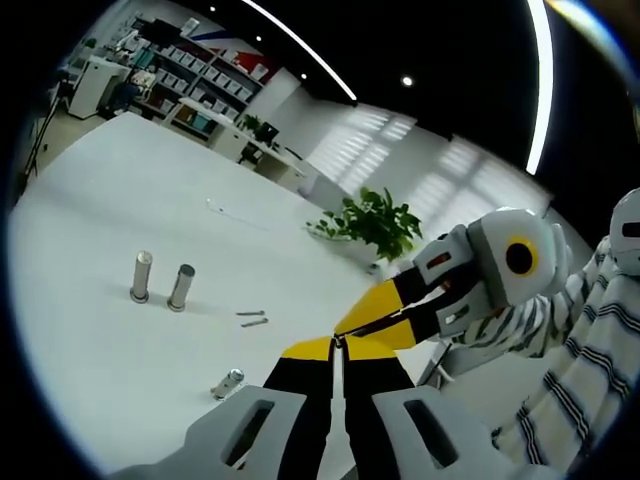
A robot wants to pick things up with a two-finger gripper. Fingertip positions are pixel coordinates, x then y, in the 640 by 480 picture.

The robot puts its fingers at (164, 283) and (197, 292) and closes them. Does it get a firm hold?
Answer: Yes

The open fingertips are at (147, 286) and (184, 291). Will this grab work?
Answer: No

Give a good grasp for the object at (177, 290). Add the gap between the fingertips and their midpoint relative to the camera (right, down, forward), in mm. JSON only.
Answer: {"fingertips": [[166, 280], [196, 294]], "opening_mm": 42, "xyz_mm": [-179, 50, 198]}

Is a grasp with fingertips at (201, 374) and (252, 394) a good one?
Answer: Yes

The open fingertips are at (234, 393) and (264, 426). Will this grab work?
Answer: No

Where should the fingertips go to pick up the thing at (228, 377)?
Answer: [[205, 368], [249, 399]]

